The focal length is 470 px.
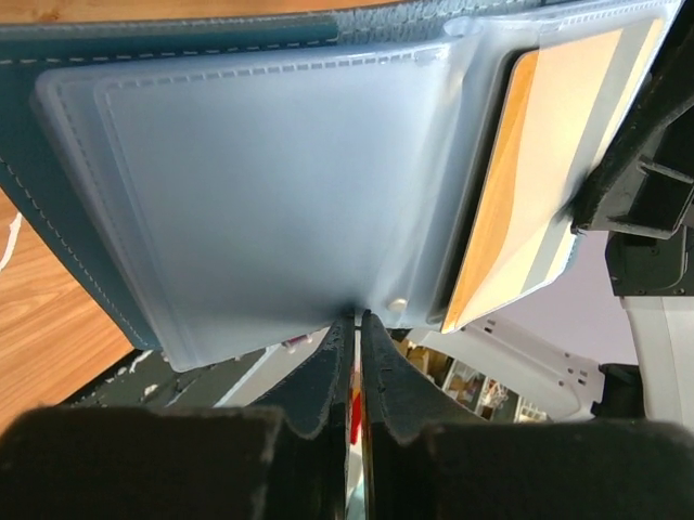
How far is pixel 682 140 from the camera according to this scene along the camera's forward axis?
0.175 m

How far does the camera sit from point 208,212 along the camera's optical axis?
102 mm

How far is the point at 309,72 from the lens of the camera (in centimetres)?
8.6

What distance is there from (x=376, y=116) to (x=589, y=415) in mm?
448

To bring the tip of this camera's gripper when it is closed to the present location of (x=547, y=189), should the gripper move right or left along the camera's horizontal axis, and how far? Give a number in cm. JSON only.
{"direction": "right", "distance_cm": 5.9}

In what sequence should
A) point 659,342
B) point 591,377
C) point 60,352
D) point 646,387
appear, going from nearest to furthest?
point 60,352
point 659,342
point 646,387
point 591,377

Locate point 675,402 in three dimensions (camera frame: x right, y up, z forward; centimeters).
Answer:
(27.8, -12.1, 38.3)

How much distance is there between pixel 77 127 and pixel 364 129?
2.10 inches

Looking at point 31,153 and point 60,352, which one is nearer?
point 31,153

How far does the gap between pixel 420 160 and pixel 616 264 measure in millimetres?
253

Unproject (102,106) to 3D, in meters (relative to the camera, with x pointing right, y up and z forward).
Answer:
(-0.039, 0.025, 0.077)

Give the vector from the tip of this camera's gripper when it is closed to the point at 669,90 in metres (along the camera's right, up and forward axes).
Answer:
(0.105, 0.076, 0.003)

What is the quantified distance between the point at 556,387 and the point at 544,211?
0.356 m

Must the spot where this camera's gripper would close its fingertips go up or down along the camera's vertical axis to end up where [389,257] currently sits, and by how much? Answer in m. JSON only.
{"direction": "up", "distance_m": 0.020}

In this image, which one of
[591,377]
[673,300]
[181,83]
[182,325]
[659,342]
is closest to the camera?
[181,83]

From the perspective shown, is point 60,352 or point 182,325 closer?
point 182,325

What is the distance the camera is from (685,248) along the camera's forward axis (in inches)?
10.83

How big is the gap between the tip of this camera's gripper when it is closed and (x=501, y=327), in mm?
366

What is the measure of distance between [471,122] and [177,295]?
82mm

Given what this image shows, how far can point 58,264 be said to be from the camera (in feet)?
0.829

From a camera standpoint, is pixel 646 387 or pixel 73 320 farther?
pixel 646 387

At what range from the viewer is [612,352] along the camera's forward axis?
2.395 ft

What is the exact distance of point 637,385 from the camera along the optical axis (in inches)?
17.41

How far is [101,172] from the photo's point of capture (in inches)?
3.36

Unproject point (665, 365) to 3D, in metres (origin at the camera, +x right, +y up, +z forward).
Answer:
(0.255, -0.085, 0.364)

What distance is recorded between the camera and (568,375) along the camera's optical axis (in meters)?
0.456

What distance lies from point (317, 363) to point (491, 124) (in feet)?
0.228
